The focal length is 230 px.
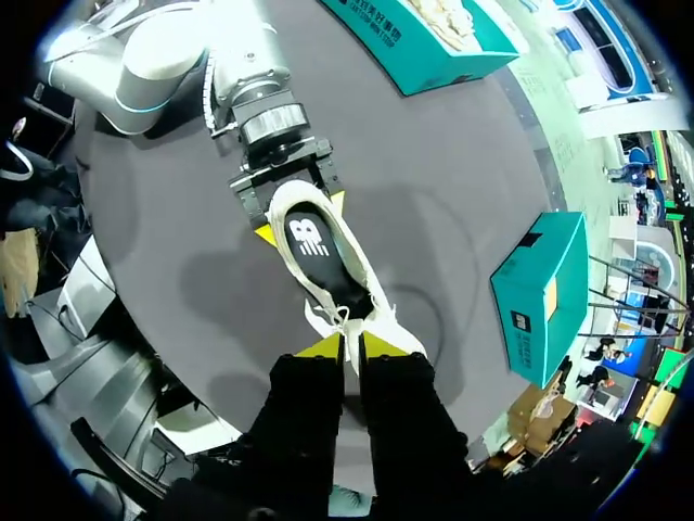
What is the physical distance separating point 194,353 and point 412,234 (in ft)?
1.366

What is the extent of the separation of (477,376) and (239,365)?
54.3cm

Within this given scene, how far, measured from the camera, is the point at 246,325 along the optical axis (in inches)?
12.17

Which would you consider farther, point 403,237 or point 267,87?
point 403,237

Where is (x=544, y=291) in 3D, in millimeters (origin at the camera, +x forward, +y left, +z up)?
(291, -336, -73)

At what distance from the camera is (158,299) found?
0.867 ft

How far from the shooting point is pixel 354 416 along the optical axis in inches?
14.71

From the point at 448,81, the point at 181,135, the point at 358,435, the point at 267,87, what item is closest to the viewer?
the point at 267,87

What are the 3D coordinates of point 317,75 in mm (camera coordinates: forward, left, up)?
(297, 57, 288)

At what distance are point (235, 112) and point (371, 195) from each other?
0.225m

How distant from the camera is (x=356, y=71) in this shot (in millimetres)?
313

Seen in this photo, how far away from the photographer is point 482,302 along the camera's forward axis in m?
0.426

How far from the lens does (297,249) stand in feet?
0.925

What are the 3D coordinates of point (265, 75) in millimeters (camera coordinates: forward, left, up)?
(186, 96, 192)

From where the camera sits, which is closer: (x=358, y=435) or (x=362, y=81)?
(x=362, y=81)

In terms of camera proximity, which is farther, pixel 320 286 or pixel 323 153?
pixel 320 286

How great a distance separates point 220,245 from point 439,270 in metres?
0.359

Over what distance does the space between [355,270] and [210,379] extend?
1.038ft

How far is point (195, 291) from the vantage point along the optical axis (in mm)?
283

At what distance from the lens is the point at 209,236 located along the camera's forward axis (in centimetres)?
28.4

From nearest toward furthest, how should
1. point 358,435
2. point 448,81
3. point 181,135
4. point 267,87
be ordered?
point 267,87 < point 181,135 < point 448,81 < point 358,435

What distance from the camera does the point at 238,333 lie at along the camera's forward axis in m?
0.306

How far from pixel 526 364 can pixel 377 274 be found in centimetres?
48.7
